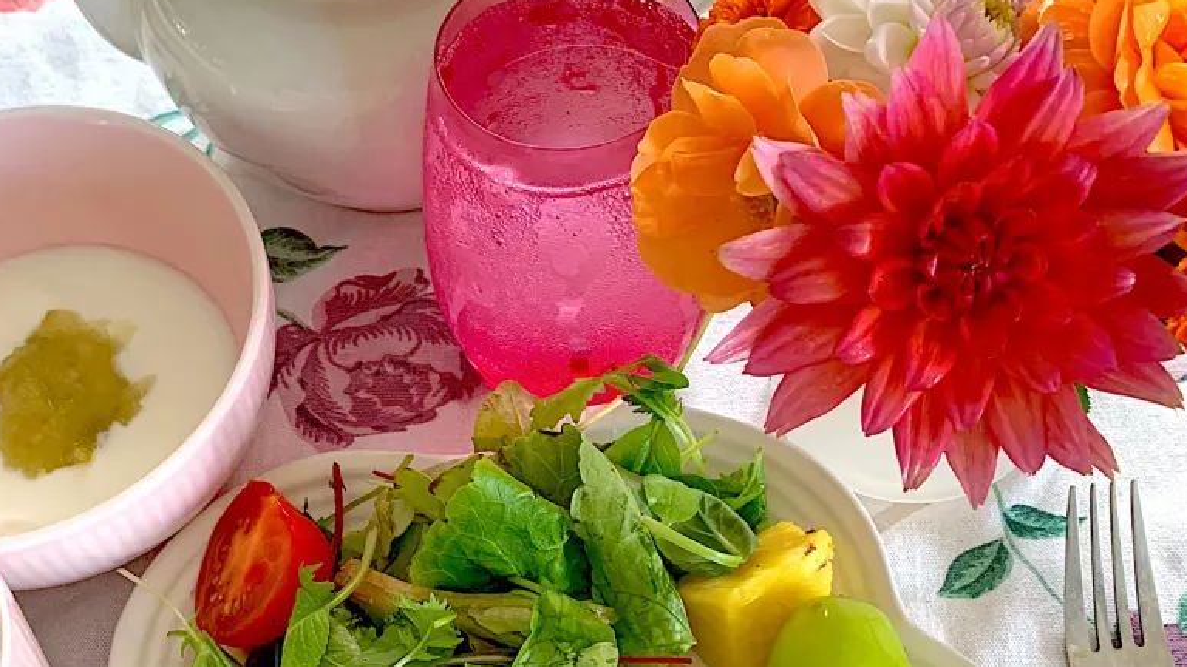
Would the red cherry tomato half make it through a 2 inches-wide passage?
Yes.
Distance of the salad greens located at (481, 626) from the lens? Reply in plain English.
The range from the camera to the salad greens located at (481, 626) is 16.6 inches.
Quick one: depth of the pink beverage? Reply in plain English.
The pink beverage appears at a camera distance of 15.9 inches.
So how far away from us is the red cherry tomato half in this picture? Reply in plain English.
The camera sees the red cherry tomato half at a depth of 16.6 inches.
